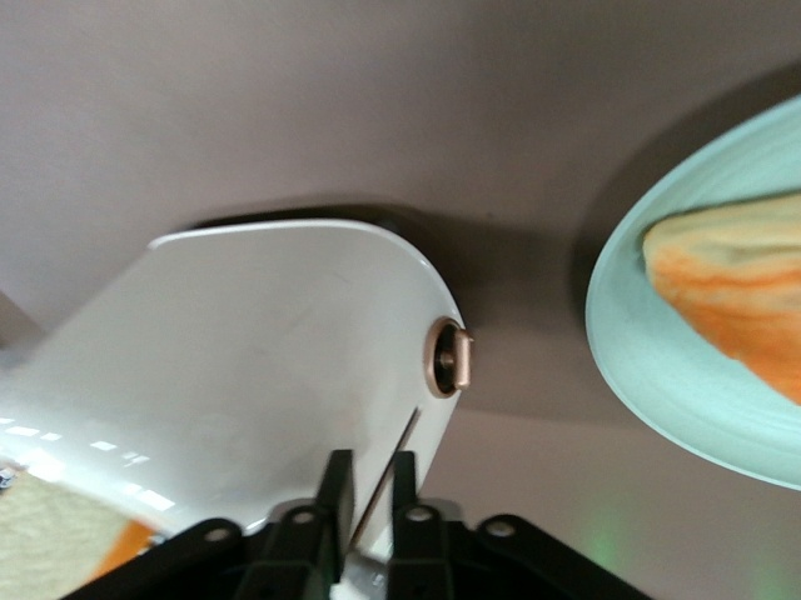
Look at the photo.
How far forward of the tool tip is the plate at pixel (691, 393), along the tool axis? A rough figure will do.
Approx. 8 centimetres.
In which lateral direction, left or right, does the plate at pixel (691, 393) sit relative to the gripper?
Right.
